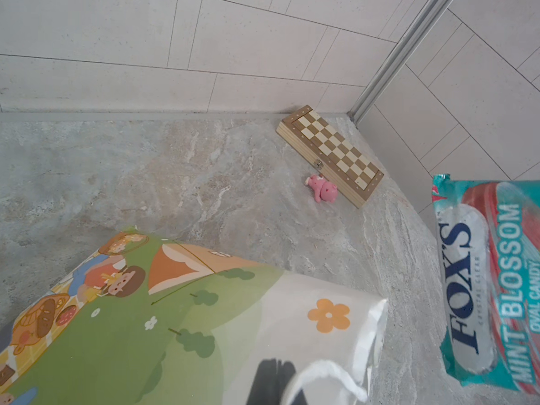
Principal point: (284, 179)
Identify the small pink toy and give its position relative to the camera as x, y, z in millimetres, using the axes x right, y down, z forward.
105, -24, 614
